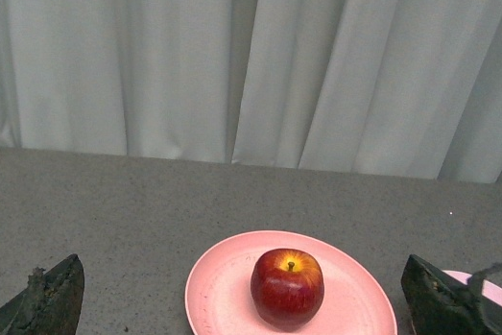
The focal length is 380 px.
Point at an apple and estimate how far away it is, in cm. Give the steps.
Location: (286, 276)
Edge pixels: (287, 249), (287, 329)
Span in pixels = 329 - 249 = 80 px
True span ≈ 8.3 cm
Depth = focal length × true span / span in pixels = 380 × 8.3 / 80 = 39.4 cm
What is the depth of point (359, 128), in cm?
67.0
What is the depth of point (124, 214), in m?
0.58
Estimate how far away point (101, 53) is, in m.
0.63
